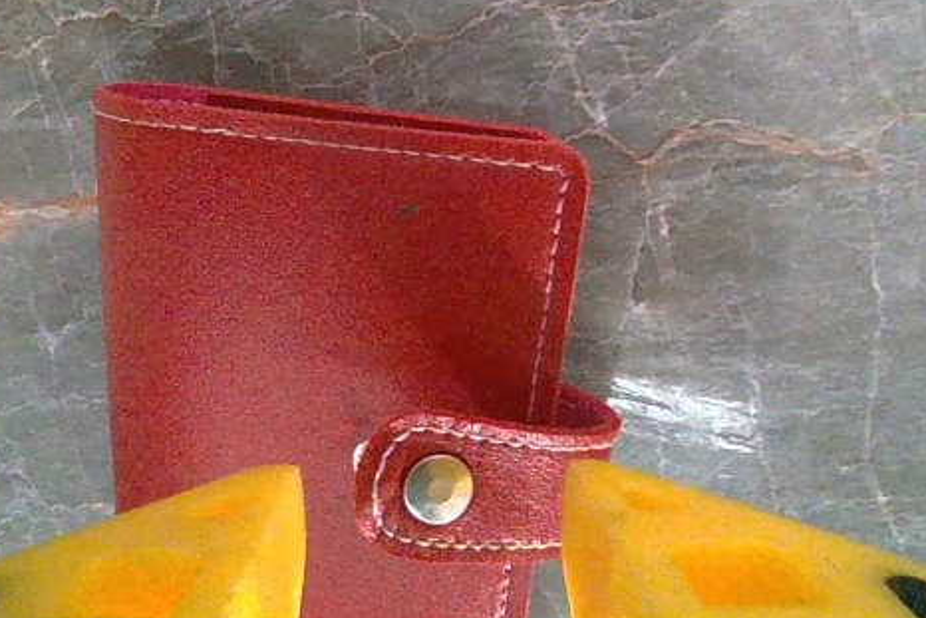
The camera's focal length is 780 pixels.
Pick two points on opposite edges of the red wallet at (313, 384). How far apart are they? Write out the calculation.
Actual span ≈ 7.1 cm
Endpoints: (109, 394), (559, 373)
Span in pixels = √((559 − 109)² + (394 − 373)²) = 450 px
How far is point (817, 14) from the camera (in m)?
0.106
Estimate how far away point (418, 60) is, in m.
0.121
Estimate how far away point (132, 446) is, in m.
0.121
